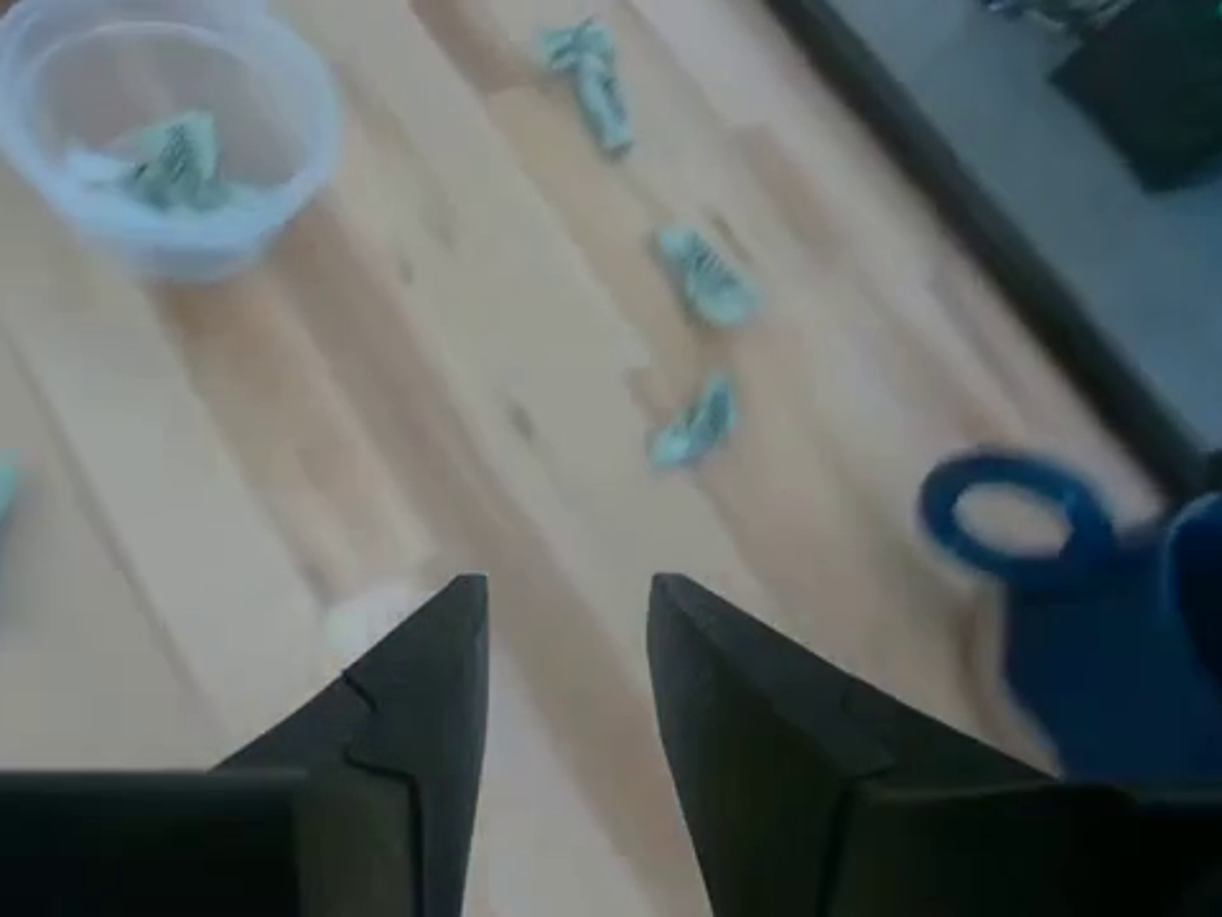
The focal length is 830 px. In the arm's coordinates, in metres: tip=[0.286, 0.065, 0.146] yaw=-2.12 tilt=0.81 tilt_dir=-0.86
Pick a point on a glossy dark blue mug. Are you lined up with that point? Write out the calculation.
Glossy dark blue mug: pixel (1154, 645)
Spot straight below the gripper: (361, 724)
Gap right in the picture ≈ 0.252 m
Gap up in the picture ≈ 0.027 m
Picture right, in the arm's axes = (cos(yaw), sin(yaw)) = (cos(-2.12), sin(-2.12)) = (-0.522, -0.853)
Picture up, in the arm's axes = (-sin(yaw), cos(yaw)) = (0.853, -0.522)
Move = gap right × picture right + gap up × picture up = 0.252 × (-0.522, -0.853) + 0.027 × (0.853, -0.522) = (-0.109, -0.229) m
Target = tip + move = (0.286, 0.065) + (-0.109, -0.229) = (0.177, -0.164) m
Length of the move = √((-0.109)² + (-0.229)²) = 0.254 m
Lined up (within 0.02 m)? 0.254 ≥ 0.02, so no
